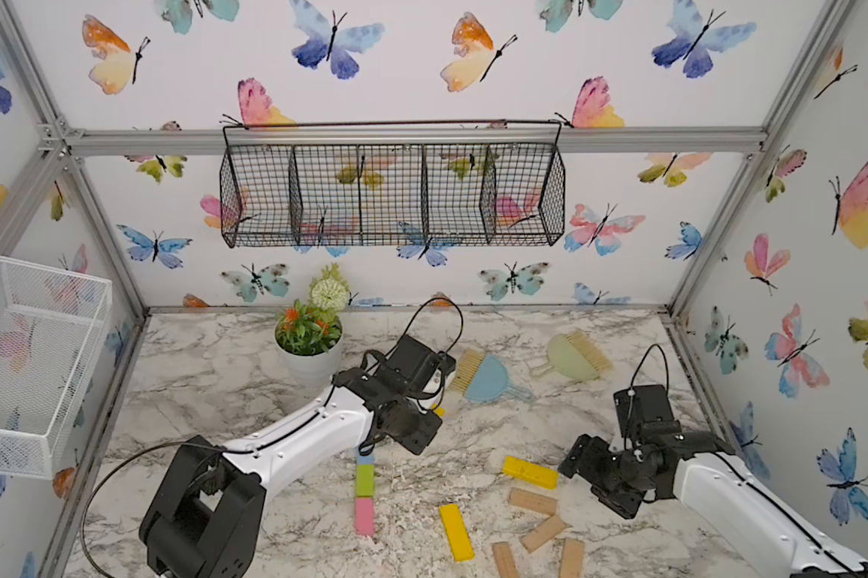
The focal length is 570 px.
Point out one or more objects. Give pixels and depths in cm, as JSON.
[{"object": "white pot with plant", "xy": [308, 332], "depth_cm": 97.2}]
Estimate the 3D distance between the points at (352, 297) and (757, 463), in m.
0.85
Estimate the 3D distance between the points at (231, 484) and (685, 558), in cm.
75.6
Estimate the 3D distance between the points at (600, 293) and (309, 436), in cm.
91.0
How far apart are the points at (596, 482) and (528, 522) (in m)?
0.18
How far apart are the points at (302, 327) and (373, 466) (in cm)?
27.0
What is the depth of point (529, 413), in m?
1.07
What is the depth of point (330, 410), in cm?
61.0
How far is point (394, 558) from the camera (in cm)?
89.1
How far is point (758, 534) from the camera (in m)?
0.50
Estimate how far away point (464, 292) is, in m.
1.25
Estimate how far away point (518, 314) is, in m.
1.24
